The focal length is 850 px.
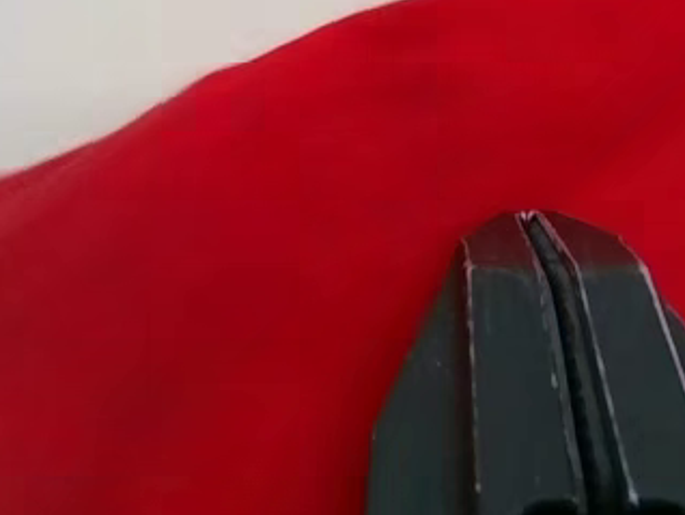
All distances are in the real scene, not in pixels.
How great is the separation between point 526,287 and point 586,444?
0.015 meters

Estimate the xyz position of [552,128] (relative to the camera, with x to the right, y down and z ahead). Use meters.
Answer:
(0.026, -0.016, 0.103)

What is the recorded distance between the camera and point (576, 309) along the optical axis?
6.8 centimetres

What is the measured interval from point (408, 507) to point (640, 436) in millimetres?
17

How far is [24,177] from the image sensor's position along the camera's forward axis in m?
0.107

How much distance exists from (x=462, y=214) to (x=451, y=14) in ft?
0.101

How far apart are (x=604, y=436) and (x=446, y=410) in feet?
0.037

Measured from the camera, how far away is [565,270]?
72mm

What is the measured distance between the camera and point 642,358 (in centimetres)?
6.4

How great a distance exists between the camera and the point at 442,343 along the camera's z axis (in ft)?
0.224

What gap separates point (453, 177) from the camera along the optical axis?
3.95 inches

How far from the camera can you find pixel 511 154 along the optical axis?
0.102 meters

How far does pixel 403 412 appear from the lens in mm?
63

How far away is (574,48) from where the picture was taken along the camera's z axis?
108 mm

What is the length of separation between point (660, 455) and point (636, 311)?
0.043ft

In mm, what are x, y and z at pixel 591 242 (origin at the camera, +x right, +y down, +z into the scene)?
(23, -1, 76)

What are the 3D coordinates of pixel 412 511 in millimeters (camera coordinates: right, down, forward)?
(5, 17, 57)
